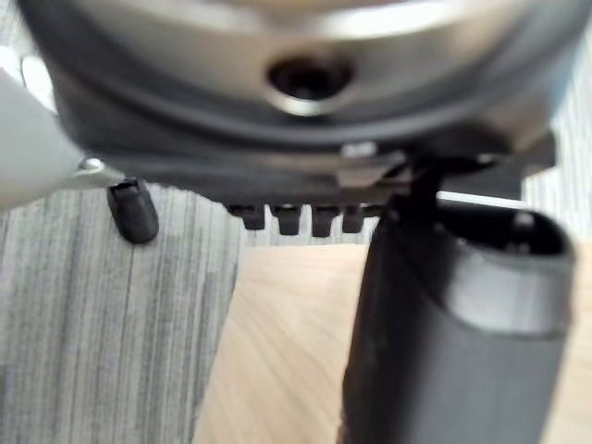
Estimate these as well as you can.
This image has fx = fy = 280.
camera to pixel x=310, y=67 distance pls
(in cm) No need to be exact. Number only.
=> 4
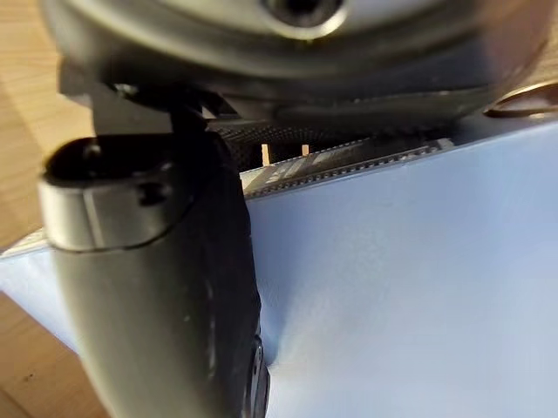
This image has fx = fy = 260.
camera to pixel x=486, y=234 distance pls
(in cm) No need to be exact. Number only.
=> 7
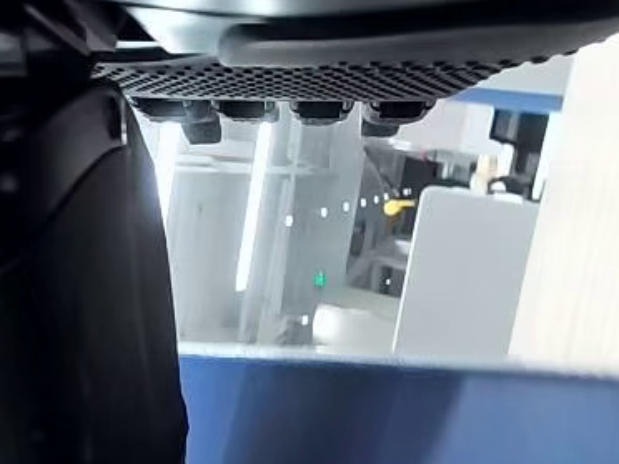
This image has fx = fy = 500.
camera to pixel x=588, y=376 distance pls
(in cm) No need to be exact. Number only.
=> 8
